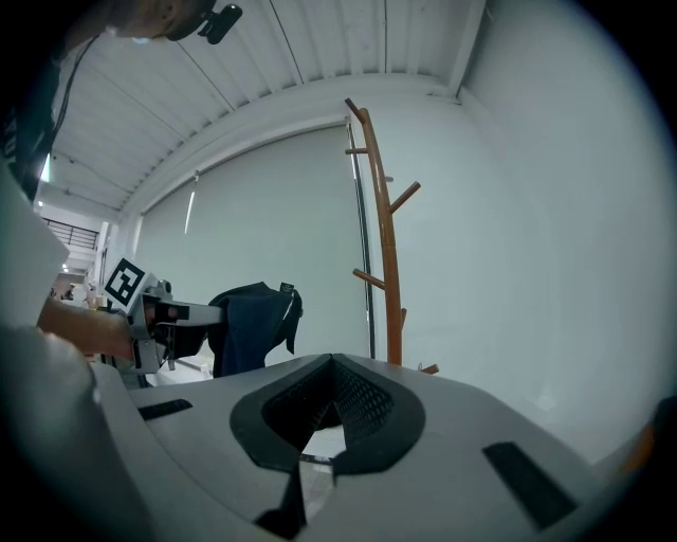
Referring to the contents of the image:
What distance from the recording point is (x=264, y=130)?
3.486 feet

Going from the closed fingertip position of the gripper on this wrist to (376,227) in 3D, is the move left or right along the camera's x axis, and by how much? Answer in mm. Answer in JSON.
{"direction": "right", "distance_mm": 199}

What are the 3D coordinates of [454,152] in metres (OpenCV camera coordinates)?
(0.710, -0.729, 0.717)

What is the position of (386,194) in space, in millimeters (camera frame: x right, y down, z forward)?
(114, -184, 350)

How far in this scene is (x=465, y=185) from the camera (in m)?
0.693

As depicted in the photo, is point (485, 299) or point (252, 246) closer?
point (485, 299)

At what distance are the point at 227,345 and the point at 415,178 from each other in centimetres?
99.9

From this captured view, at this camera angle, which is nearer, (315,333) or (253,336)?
(253,336)

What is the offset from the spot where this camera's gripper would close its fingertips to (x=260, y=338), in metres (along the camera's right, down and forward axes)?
(-0.094, 0.034, 0.081)

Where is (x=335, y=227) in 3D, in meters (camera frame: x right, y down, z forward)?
(-0.017, -0.291, 1.015)

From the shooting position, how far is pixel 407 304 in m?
0.701

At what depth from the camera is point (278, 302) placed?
20.5 centimetres

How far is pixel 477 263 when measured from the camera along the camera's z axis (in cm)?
65.8

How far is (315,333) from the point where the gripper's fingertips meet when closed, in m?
0.979

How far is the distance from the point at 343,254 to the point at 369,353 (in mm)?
657

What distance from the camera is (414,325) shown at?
68.9cm

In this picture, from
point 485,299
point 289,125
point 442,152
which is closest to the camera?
point 485,299

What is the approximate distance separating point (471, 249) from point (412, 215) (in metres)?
0.353

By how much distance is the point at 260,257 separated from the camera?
107.6 cm

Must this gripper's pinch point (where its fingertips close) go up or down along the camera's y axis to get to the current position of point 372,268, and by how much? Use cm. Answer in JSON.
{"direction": "up", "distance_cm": 7.1}

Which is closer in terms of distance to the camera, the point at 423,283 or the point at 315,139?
the point at 423,283

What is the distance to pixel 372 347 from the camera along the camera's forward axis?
3.095 ft

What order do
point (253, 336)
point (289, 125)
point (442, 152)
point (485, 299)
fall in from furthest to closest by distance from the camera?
1. point (289, 125)
2. point (442, 152)
3. point (485, 299)
4. point (253, 336)

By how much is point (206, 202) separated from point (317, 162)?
3.681 ft

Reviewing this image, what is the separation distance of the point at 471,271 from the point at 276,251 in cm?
116.6

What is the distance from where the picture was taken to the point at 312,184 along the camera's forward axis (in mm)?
1048

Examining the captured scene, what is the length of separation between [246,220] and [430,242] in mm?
1245
